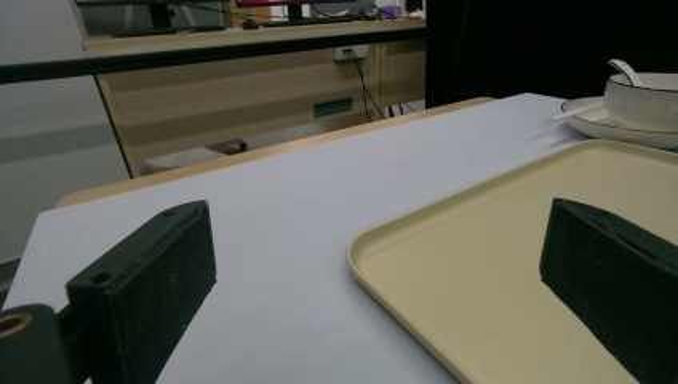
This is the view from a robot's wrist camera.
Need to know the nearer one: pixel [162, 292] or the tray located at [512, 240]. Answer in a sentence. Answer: Of pixel [162, 292] and the tray located at [512, 240], the lower depth value goes to pixel [162, 292].
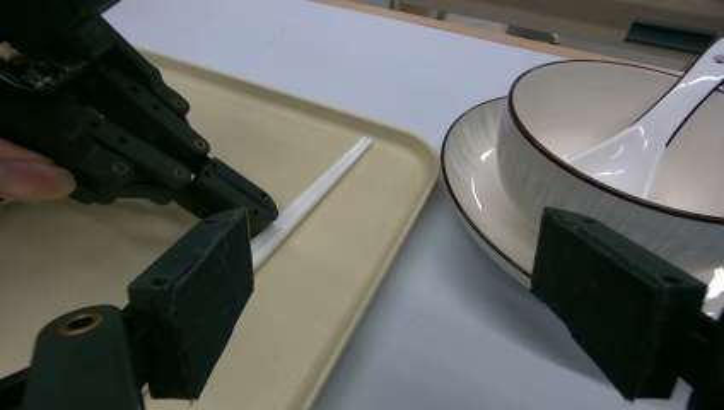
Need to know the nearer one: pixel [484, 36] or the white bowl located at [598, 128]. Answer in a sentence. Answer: Of pixel [484, 36] and the white bowl located at [598, 128], the lower depth value goes to the white bowl located at [598, 128].
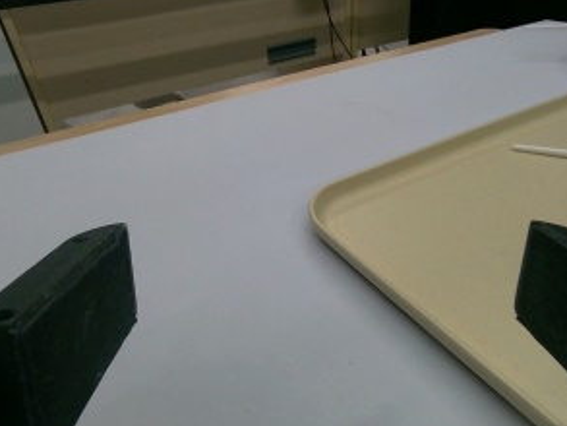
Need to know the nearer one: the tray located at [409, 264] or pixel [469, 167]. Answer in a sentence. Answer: Of the tray located at [409, 264] and pixel [469, 167], the lower depth value goes to the tray located at [409, 264].
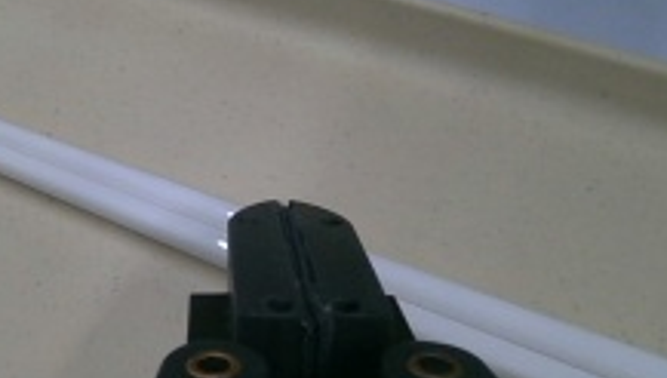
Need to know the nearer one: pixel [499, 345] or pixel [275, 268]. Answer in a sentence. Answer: Of pixel [499, 345] and pixel [275, 268], the lower depth value goes to pixel [275, 268].
